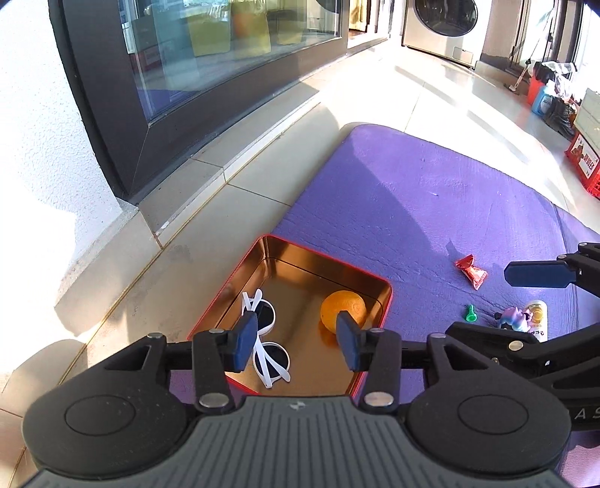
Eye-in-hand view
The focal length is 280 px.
The red tin at (388, 296) is it farther from camera than the spot at pixel (295, 264)?
No

Need the closer of the red candy wrapper at (470, 270) and the purple mat at (431, 195) to the camera.
The red candy wrapper

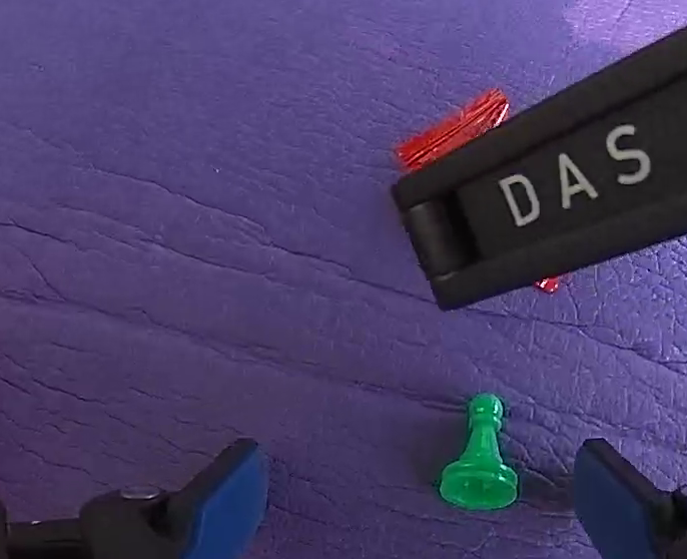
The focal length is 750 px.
The purple mat at (128, 107) is it farther from camera than the small green pawn at (478, 458)?
Yes

Need the closer of the spot at pixel (166, 42) and the spot at pixel (41, 274) to the camera.
The spot at pixel (41, 274)

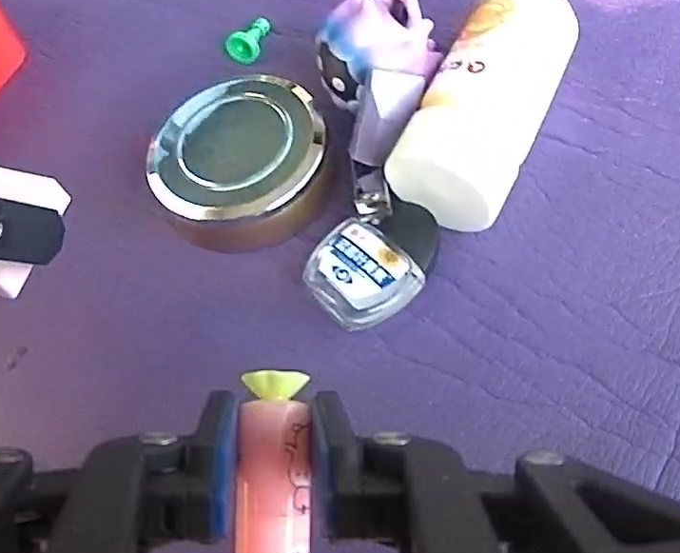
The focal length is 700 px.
The pink tube at (273, 506) is it farther from camera than the spot at pixel (484, 381)?
No

Need the closer of the spot at pixel (529, 518) and the spot at pixel (551, 71) to the camera.
The spot at pixel (529, 518)

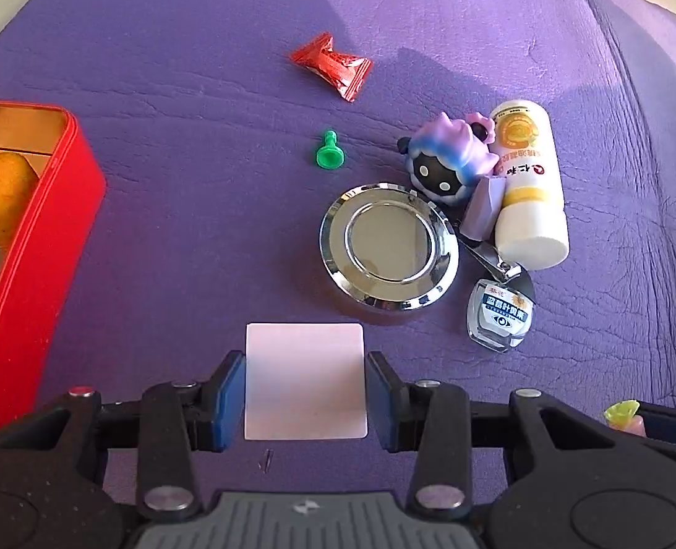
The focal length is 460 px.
The purple mat at (199, 44) is it farther from camera than the pale pink block at (304, 381)?
Yes

Need the closer of the spot at pixel (334, 253) and the spot at pixel (347, 68) to the camera.
The spot at pixel (334, 253)

